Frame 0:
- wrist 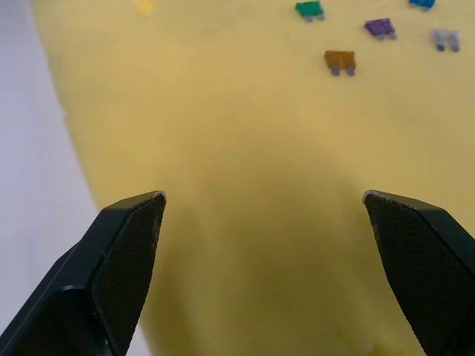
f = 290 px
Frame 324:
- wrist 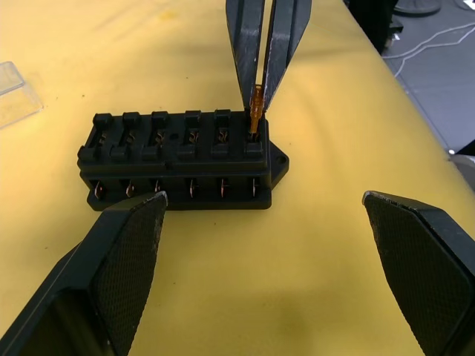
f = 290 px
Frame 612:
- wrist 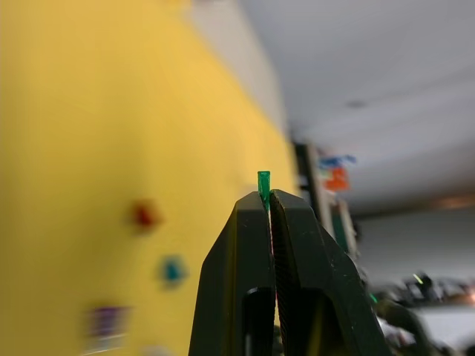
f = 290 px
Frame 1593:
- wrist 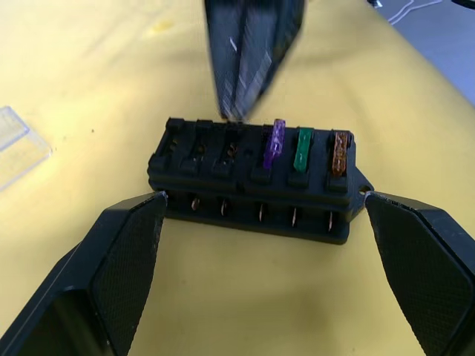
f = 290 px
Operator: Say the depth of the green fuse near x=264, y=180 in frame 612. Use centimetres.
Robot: Its depth is about 10.0 cm.
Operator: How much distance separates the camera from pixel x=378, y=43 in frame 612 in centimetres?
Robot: Maybe 89.6 cm.
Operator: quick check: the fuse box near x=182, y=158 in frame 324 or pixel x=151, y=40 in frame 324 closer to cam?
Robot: I'd say the fuse box near x=182, y=158 in frame 324.
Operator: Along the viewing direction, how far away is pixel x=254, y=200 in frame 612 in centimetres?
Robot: Maybe 8.7 cm.
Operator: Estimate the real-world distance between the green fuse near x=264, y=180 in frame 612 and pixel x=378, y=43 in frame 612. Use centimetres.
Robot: About 100.0 cm, straight-line.
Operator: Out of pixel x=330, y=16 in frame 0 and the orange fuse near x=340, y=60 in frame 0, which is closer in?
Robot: The orange fuse near x=340, y=60 in frame 0, by the look of it.
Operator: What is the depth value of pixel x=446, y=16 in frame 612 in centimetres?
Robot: I'd estimate 82.4 cm.
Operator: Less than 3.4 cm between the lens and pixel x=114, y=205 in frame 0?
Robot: No
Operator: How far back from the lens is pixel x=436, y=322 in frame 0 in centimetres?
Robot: It's 6.6 cm away.
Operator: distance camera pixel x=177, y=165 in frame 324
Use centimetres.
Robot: Approximately 12.7 cm.
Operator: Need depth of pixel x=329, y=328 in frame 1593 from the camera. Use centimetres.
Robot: Maybe 10.8 cm.
